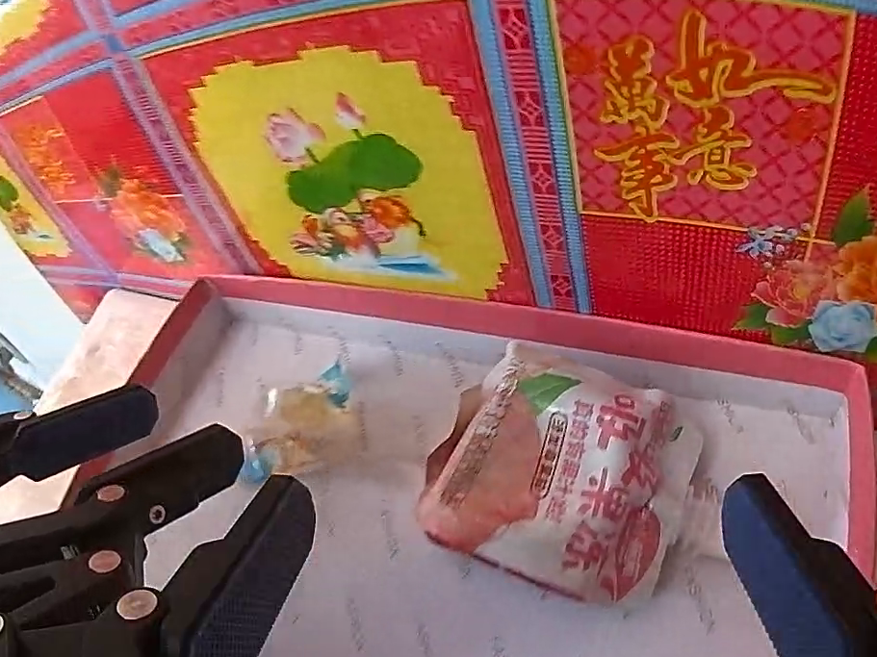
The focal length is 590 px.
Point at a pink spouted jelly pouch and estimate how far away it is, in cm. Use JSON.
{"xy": [565, 484], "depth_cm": 16.7}
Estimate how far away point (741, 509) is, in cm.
9.9
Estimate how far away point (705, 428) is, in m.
0.200
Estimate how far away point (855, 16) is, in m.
0.095
